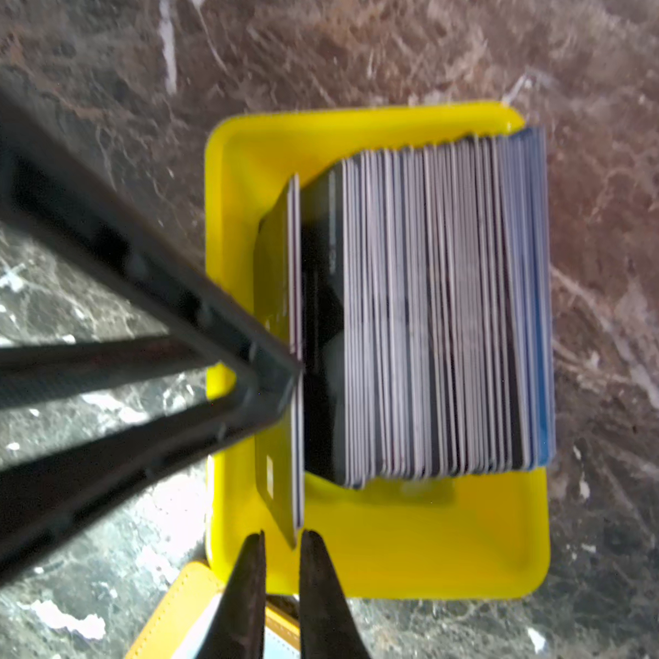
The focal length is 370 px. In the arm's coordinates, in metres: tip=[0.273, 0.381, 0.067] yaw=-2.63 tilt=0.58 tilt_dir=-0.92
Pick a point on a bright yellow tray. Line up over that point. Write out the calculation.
Bright yellow tray: at (450, 539)
Spot straight below the gripper: (288, 493)
Offset right in the image ≈ 0.053 m
Offset up in the image ≈ -0.006 m
Image right, in the arm's axes = (cos(yaw), sin(yaw)) = (cos(-2.63), sin(-2.63)) = (-0.872, -0.490)
Image up, in the arm's axes = (-sin(yaw), cos(yaw)) = (0.490, -0.872)
Move = offset right × image right + offset up × image up = 0.053 × (-0.872, -0.490) + (-0.006) × (0.490, -0.872) = (-0.049, -0.021) m
Target = tip + move = (0.273, 0.381) + (-0.049, -0.021) = (0.224, 0.360) m
Length of the move = √((-0.049)² + (-0.021)²) = 0.053 m
Lined up before the move (within 0.02 m)? 0.053 ≥ 0.02, so no
